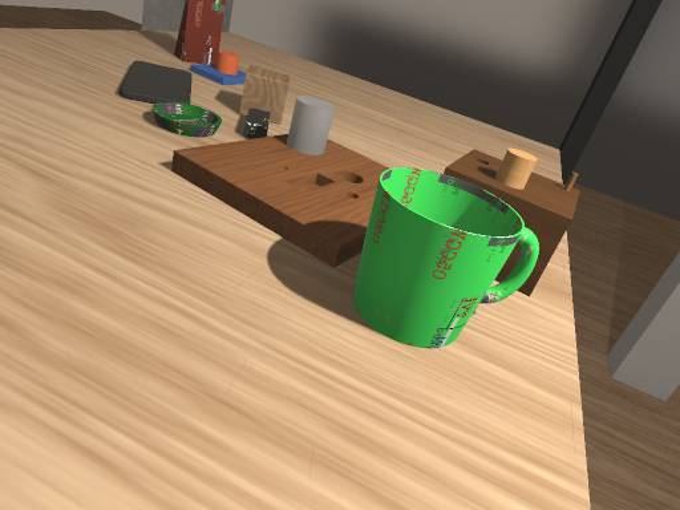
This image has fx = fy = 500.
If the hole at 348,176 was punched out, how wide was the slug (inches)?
1 inch
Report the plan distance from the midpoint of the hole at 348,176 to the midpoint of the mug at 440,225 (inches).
7 inches
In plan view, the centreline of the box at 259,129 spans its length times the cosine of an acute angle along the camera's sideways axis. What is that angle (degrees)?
85 degrees
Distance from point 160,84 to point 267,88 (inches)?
5 inches
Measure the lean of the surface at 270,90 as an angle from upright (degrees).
0 degrees
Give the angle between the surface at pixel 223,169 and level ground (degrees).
1 degree
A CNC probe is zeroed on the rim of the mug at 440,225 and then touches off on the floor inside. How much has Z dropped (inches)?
3 inches
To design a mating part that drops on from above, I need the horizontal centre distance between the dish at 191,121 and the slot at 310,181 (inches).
7 inches
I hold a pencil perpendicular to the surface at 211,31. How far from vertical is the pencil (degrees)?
90 degrees
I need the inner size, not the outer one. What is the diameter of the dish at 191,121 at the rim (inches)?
2 inches
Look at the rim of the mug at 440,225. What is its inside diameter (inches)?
3 inches
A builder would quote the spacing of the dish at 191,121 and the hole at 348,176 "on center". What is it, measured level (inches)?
7 inches
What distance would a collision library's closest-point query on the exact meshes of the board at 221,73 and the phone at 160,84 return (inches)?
1 inch
